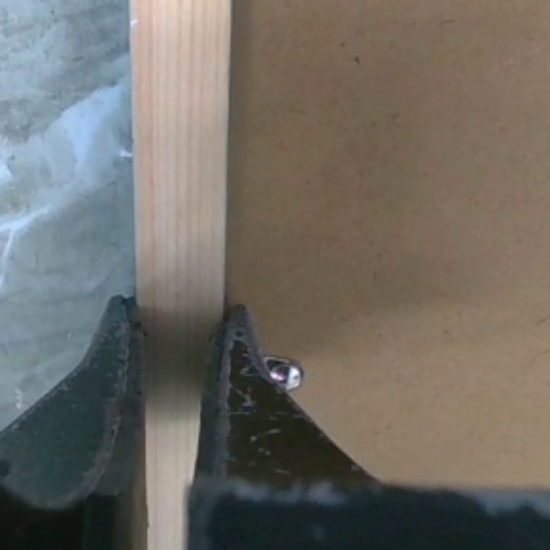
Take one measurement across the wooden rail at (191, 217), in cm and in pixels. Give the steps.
Physical size ≈ 1.5 cm
Edge pixels: (137, 217), (225, 217)
Size in pixels = 225 − 137 = 88 px
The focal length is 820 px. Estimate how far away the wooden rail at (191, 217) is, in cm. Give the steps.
Distance from the camera = focal length × physical size / size in pixels = 820 × 1.5 / 88 = 14.0 cm
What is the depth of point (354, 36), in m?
0.137
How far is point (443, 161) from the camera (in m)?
0.148
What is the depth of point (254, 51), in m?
0.137
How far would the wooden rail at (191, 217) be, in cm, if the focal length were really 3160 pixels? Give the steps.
Distance from the camera = focal length × physical size / size in pixels = 3160 × 1.5 / 88 = 53.9 cm
